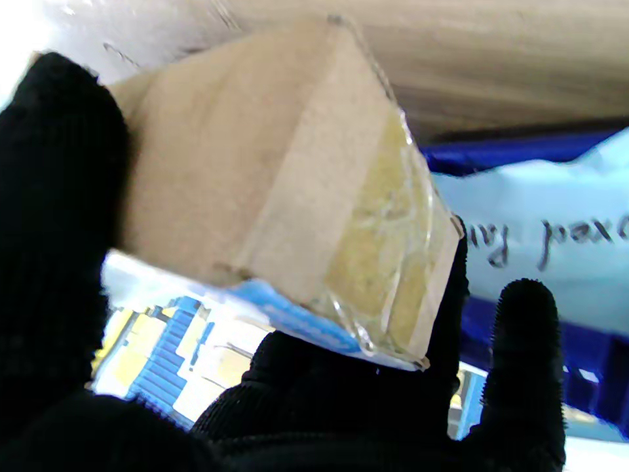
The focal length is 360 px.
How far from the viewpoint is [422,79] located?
207 mm

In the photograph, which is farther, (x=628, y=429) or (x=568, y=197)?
(x=568, y=197)

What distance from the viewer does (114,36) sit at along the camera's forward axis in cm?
30.3

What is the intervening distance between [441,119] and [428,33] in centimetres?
7.0

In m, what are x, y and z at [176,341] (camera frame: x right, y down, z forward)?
(-0.224, 0.171, 0.581)

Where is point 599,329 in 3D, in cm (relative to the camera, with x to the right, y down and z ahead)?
(12.0, 3.9, 14.7)

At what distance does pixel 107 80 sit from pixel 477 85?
0.40 meters

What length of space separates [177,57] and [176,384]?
0.46 m

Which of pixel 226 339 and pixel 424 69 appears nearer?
pixel 424 69

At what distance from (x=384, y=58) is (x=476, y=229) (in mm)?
115

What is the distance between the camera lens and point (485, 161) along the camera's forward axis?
0.22 metres

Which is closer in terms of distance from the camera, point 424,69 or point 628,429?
point 628,429

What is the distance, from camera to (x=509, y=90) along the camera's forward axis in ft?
0.62

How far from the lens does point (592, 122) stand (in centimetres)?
18.6

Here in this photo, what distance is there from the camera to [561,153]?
18.9 centimetres

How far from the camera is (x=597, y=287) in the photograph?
167mm

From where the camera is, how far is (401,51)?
19.3 centimetres

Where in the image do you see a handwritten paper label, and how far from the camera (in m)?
(565,230), 0.185 m
